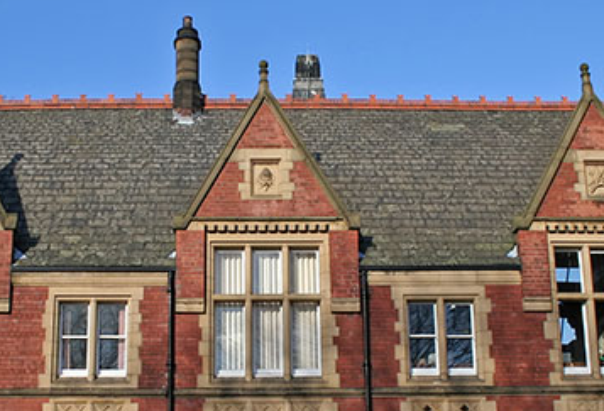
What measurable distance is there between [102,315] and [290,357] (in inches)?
155

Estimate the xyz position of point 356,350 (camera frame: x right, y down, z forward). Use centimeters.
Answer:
(109, 293, 2189)

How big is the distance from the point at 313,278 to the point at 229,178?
277cm

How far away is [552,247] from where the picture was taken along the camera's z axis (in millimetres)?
22980

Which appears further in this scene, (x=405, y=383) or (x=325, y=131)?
(x=325, y=131)

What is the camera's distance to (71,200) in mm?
24400

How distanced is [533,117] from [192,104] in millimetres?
8805

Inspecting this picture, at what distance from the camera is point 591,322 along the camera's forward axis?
73.9 ft

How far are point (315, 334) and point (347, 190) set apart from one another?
13.8 ft

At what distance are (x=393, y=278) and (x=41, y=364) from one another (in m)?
7.34

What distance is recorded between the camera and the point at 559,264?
23.2m

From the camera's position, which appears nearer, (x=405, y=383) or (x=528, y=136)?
(x=405, y=383)

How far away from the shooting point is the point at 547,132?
91.2 ft

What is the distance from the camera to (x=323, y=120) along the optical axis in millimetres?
28048

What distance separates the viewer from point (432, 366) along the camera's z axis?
2212 cm

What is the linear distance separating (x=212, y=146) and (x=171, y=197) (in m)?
2.48

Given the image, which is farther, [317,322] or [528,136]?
[528,136]

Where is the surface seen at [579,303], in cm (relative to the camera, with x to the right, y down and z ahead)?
(578, 205, 2290)

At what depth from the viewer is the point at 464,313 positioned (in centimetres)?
2257

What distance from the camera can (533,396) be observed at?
2179cm

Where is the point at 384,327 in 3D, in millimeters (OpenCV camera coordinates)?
(1679, 2473, 22118)
